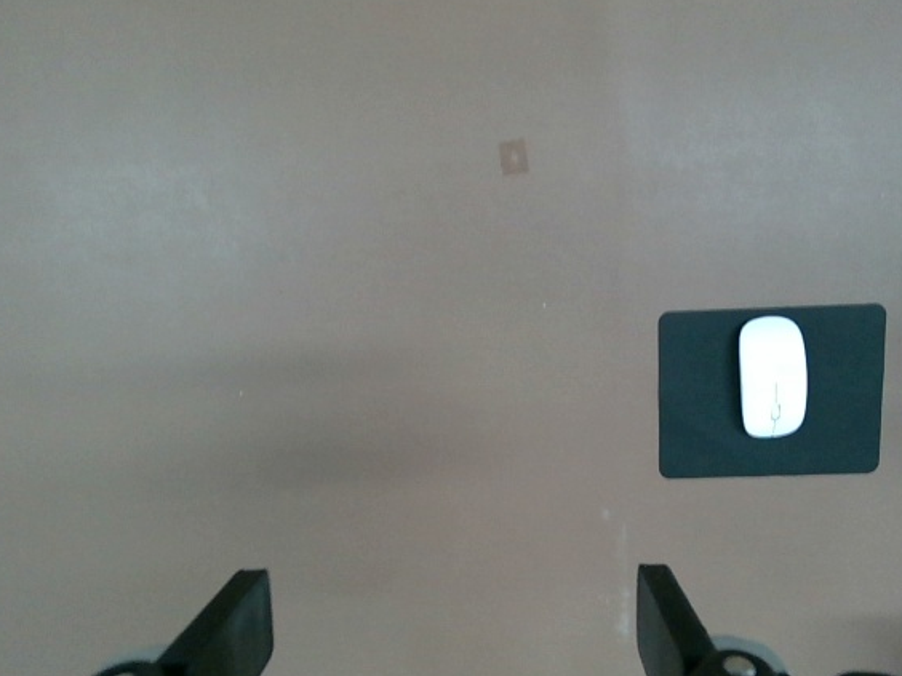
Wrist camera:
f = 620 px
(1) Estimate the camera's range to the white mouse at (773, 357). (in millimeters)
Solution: 550
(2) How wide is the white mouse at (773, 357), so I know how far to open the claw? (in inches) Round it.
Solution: 2
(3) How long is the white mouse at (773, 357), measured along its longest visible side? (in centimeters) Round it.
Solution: 11
